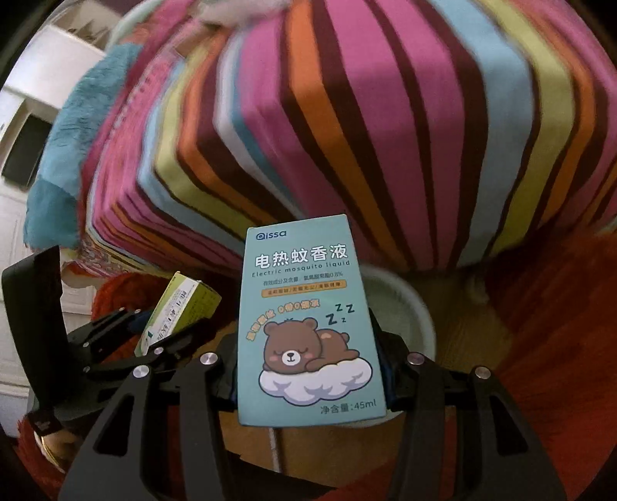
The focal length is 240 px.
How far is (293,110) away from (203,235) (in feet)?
0.566

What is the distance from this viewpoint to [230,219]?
0.639ft

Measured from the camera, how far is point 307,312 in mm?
86

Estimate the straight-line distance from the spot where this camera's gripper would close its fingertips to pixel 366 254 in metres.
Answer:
0.141

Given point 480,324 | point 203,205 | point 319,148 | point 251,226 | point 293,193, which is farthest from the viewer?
point 480,324

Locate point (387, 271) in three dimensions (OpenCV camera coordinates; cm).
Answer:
(10.3, 2.3, 31.4)

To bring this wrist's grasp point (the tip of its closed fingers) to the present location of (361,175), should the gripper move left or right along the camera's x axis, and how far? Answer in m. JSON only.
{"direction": "right", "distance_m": 0.028}

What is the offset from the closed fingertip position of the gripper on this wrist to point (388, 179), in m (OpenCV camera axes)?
(0.044, -0.081, 0.001)

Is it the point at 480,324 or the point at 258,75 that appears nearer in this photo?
the point at 258,75

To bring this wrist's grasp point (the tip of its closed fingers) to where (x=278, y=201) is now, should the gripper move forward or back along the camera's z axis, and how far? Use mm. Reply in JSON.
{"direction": "forward", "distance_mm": 34}

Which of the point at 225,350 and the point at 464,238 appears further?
the point at 464,238

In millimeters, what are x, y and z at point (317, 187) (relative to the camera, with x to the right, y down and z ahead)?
(4, -42, 145)

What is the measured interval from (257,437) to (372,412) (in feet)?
2.588

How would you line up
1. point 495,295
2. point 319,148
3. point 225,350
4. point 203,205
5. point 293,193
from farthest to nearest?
point 495,295 > point 203,205 > point 293,193 > point 319,148 > point 225,350

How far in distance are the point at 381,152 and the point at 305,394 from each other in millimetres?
113

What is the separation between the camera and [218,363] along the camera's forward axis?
0.249ft

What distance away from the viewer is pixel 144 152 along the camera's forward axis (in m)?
0.153

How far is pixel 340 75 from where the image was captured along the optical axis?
0.083 meters

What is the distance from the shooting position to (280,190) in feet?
0.493

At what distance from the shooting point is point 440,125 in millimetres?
87

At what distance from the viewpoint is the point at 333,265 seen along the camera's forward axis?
0.096 meters

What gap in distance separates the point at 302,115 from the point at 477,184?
0.114 meters

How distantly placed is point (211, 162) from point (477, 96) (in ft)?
0.498

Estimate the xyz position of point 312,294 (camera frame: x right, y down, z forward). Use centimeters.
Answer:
(0.0, 1.5, 9.0)

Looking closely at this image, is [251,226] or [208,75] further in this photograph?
[251,226]

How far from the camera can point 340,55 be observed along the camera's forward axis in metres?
0.081

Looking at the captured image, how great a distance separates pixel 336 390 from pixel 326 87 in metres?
0.122
